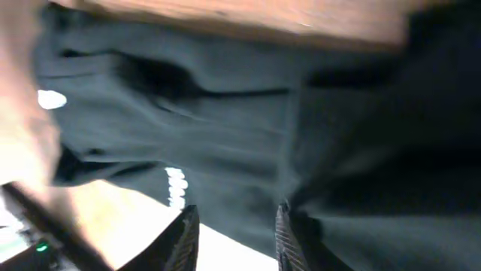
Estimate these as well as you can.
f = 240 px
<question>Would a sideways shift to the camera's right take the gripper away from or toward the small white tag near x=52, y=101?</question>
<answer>away from</answer>
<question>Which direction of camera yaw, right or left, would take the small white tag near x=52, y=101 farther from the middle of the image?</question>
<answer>right</answer>
